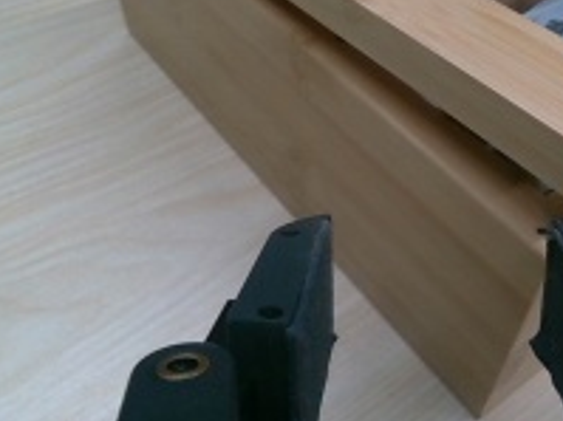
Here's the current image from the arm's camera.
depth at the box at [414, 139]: 132 millimeters
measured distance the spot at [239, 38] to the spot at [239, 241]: 65 millimeters
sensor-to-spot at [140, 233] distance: 217 millimeters
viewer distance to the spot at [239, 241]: 211 millimeters
